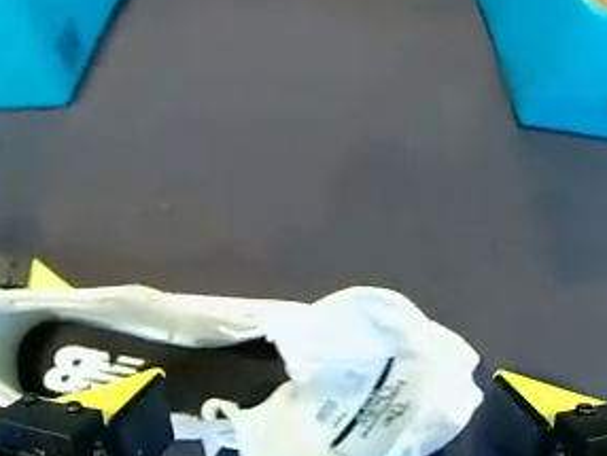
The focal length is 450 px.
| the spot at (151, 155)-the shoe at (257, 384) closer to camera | The shoe at (257, 384) |
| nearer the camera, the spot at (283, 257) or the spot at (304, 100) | The spot at (283, 257) |
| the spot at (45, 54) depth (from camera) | 12 in |
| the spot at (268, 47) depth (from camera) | 15 in |
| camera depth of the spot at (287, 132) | 14 in |
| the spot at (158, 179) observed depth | 13 in |
